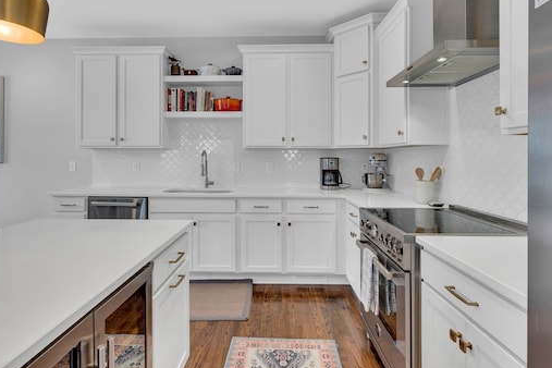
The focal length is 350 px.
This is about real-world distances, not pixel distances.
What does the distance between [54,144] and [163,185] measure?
141 cm

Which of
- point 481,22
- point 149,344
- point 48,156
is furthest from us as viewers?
point 48,156

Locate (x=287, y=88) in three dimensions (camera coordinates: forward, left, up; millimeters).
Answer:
(3601, -122, 988)

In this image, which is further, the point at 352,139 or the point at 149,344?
the point at 352,139

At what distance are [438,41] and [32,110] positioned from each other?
4328mm

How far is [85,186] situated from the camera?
4047 mm

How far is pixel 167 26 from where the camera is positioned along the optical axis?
3667 mm

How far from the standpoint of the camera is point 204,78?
12.0 ft

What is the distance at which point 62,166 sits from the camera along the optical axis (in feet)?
13.4

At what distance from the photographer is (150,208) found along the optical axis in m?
3.36

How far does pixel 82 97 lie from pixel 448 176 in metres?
3.57

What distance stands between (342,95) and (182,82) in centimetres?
170

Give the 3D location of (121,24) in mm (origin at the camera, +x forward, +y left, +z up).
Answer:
(3615, 1644, 1697)

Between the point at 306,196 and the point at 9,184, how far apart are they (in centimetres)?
356

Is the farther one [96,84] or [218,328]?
[96,84]

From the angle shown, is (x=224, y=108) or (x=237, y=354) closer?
(x=237, y=354)

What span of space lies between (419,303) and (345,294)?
68.5 inches

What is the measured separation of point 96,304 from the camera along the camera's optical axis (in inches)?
35.0

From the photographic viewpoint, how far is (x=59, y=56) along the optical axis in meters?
3.99

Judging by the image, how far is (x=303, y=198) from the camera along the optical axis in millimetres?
3348

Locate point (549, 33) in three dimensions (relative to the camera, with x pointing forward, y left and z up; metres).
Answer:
(0.68, -0.52, 0.29)

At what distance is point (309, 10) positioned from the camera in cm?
330

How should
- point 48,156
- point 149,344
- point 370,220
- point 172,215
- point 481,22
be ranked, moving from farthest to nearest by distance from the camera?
point 48,156 → point 172,215 → point 370,220 → point 481,22 → point 149,344
